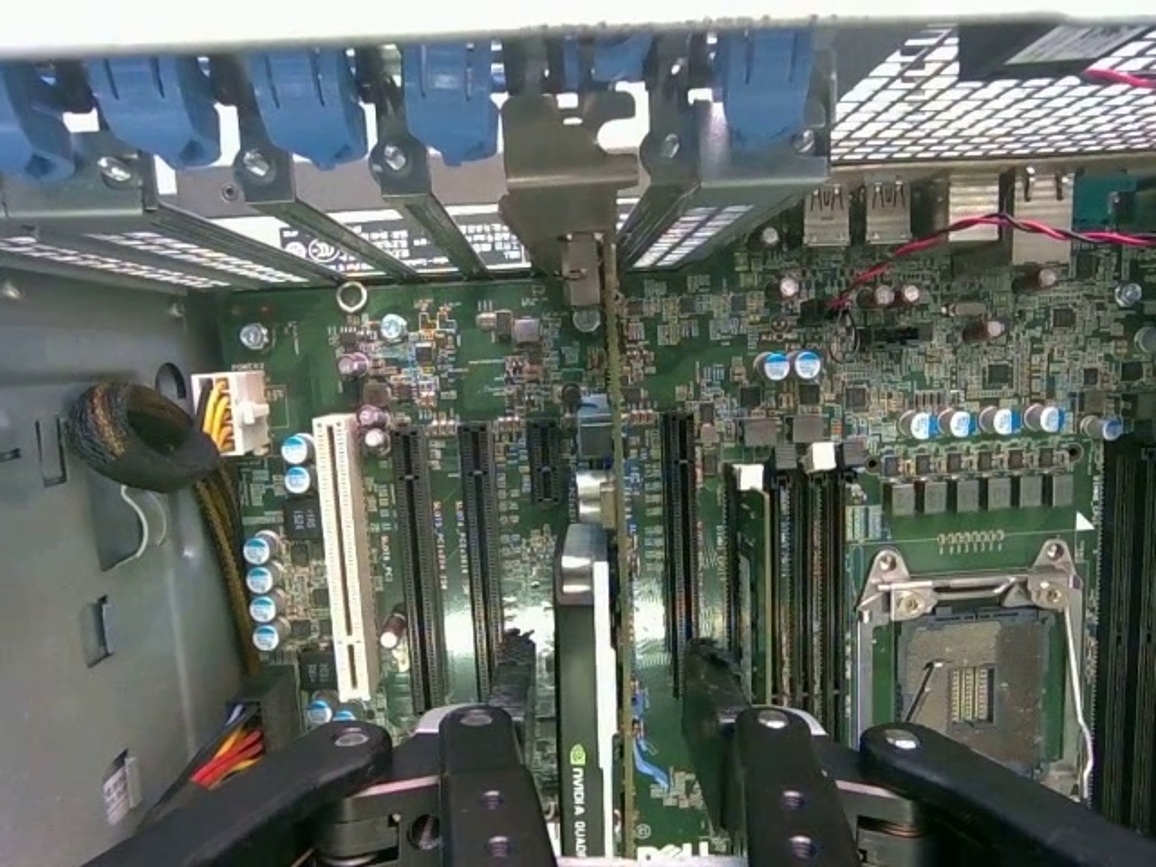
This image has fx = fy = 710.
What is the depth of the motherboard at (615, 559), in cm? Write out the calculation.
Physical span ≈ 27.0 cm
Edges: (255, 595), (1100, 511)
Span in pixels = √((1100 − 255)² + (595 − 511)²) = 849 px
Depth = focal length × physical span / span in pixels = 710 × 27.0 / 849 = 22.6 cm
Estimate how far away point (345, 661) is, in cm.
21.3
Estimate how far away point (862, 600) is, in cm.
22.8
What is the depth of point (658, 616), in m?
0.23
